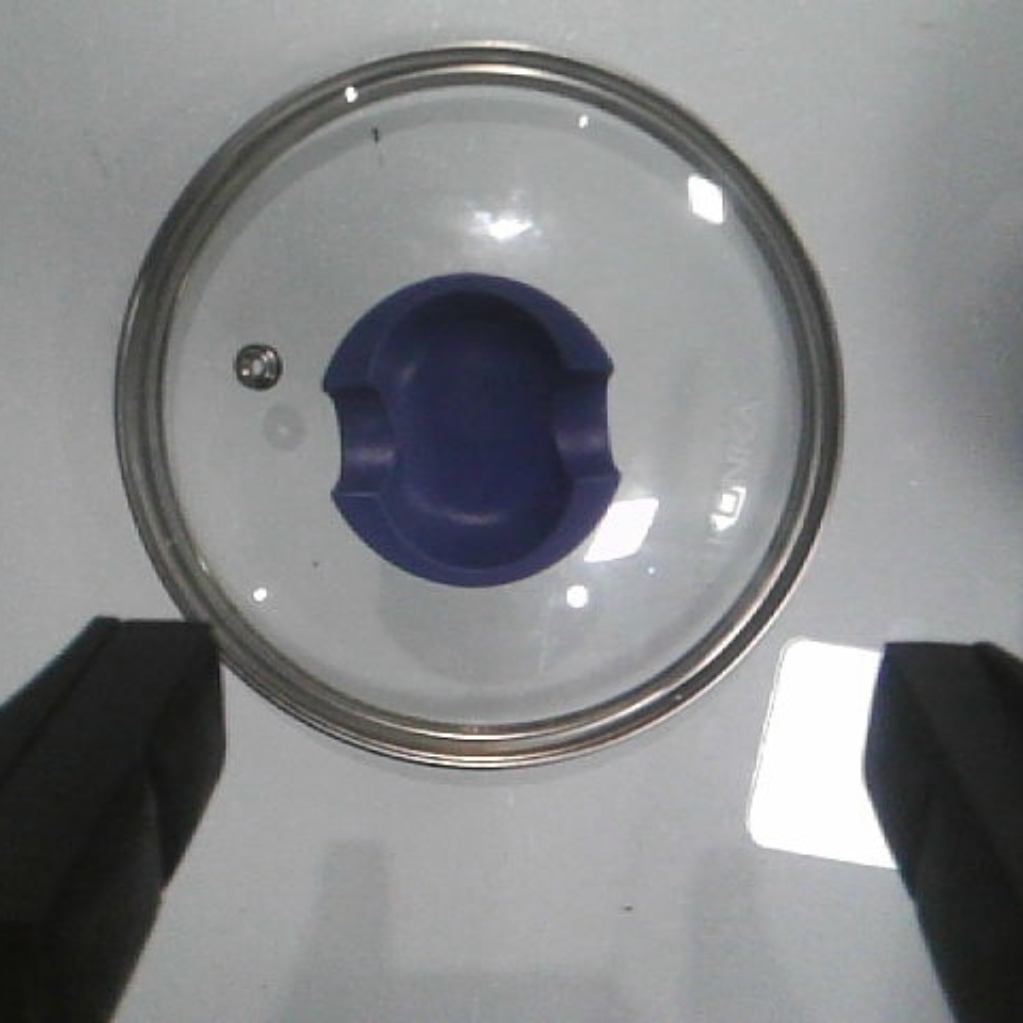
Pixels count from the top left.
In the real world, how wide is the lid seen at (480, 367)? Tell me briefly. Somewhere near 17.4 centimetres.
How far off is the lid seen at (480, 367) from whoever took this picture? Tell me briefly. It's about 20.9 centimetres away.
